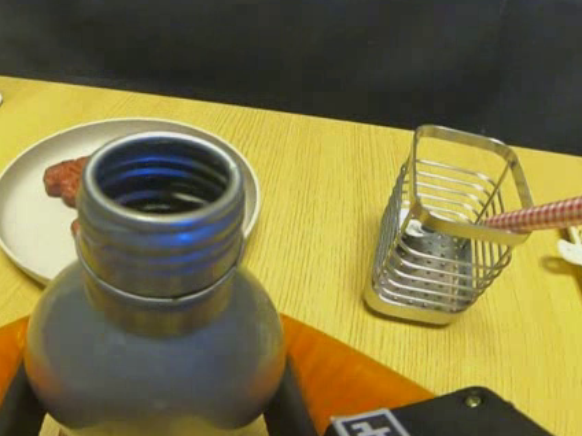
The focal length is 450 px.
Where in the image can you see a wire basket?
(448, 228)

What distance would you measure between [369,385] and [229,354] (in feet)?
0.136

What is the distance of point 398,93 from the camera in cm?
58.9

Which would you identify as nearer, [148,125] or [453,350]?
[453,350]

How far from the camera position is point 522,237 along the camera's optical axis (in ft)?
0.704

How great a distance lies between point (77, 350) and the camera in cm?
8.7

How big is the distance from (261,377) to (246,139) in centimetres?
32.1

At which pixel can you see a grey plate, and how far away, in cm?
(37, 214), 28.7 cm

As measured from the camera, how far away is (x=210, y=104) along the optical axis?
439 millimetres

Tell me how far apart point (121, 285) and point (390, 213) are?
0.242 metres

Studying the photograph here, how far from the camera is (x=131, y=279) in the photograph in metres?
0.076

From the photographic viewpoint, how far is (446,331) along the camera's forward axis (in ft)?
0.877

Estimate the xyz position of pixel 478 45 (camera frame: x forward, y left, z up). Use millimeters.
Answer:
(533, -270, 242)

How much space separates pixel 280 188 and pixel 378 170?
0.279ft

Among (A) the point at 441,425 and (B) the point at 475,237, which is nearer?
(A) the point at 441,425

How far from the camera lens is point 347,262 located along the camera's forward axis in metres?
0.295

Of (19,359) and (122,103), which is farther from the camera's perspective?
(122,103)

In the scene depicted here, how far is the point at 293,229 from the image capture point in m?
0.315

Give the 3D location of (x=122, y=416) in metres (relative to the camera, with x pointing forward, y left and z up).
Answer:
(0.088, 0.033, -0.053)
